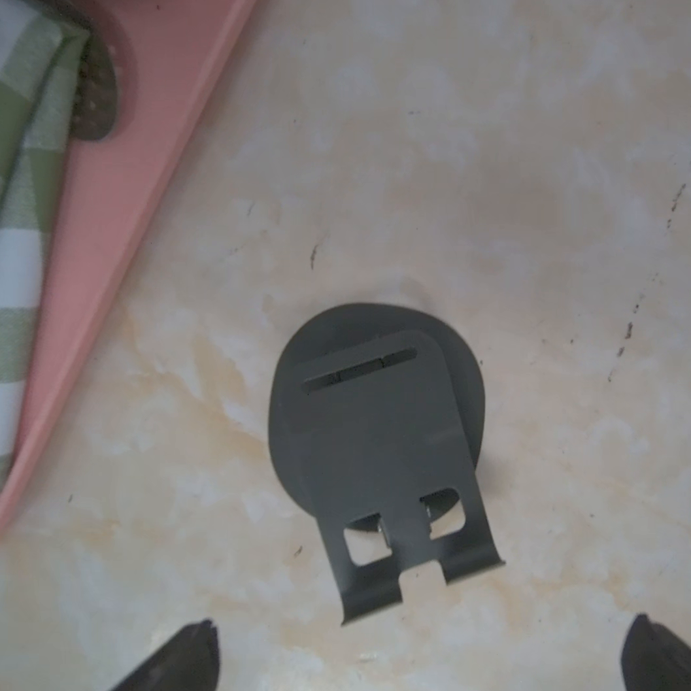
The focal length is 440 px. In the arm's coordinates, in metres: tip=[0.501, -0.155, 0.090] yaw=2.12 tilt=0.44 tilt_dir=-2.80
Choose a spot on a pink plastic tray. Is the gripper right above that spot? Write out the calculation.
Pink plastic tray: at (148, 197)
Spot straight below the gripper: (394, 540)
Gap right in the picture ≈ -0.082 m
Gap up in the picture ≈ 0.109 m
Picture right, in the arm's axes = (cos(yaw), sin(yaw)) = (cos(2.12), sin(2.12)) = (-0.522, 0.853)
Picture up, in the arm's axes = (-sin(yaw), cos(yaw)) = (-0.853, -0.522)
Move = gap right · picture right + gap up · picture up = -0.082 · (-0.522, 0.853) + 0.109 · (-0.853, -0.522) = (-0.050, -0.127) m
Target = tip + move = (0.501, -0.155) + (-0.050, -0.127) = (0.451, -0.282) m
Distance to move = √((-0.050)² + (-0.127)²) = 0.136 m
Lined up (within 0.02 m)? 0.136 ≥ 0.02, so no
